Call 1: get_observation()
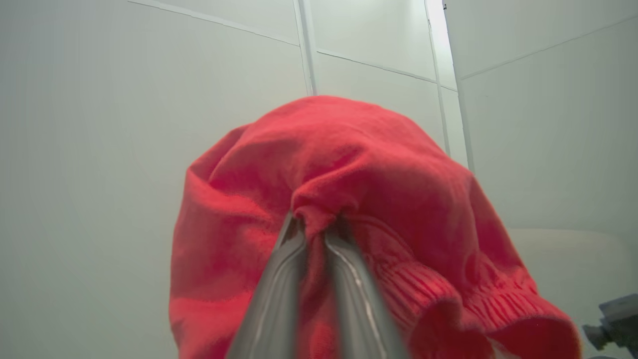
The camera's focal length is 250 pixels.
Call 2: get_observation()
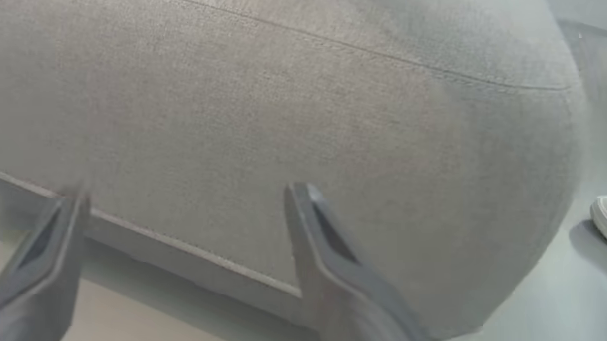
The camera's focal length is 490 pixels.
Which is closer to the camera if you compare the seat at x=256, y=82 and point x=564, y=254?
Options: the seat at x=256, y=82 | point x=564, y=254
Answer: the seat at x=256, y=82
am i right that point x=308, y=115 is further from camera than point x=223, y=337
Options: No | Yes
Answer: No
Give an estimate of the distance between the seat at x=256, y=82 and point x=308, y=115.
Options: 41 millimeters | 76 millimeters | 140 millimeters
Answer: 41 millimeters
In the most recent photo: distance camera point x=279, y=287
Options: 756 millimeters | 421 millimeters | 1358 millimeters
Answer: 421 millimeters
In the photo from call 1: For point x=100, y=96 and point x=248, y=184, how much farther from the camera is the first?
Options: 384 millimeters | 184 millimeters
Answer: 384 millimeters
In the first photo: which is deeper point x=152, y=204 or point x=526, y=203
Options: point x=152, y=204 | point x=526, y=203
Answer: point x=526, y=203
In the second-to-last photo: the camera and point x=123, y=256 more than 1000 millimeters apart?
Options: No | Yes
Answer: No
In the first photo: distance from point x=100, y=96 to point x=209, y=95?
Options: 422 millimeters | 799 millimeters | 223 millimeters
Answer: 223 millimeters
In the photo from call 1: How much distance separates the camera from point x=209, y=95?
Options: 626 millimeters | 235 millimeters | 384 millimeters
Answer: 626 millimeters
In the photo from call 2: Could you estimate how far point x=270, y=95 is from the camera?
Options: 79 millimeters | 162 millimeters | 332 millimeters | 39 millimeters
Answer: 332 millimeters
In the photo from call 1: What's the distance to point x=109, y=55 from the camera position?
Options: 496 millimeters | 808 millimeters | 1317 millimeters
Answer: 496 millimeters
